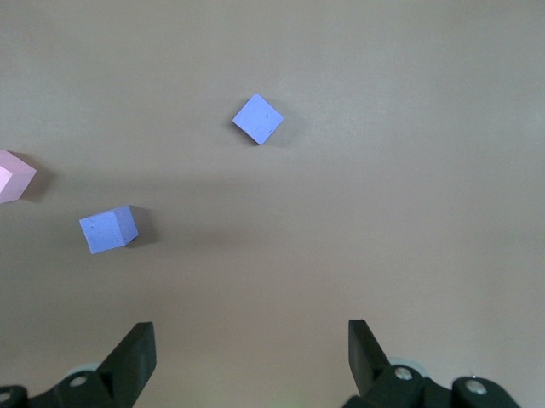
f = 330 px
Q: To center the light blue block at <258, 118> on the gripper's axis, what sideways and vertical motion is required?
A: left: 0.012 meters / up: 0.156 meters
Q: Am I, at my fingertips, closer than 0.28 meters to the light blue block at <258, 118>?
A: no
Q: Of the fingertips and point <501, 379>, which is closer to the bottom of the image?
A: point <501, 379>
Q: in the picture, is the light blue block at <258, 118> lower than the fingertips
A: no
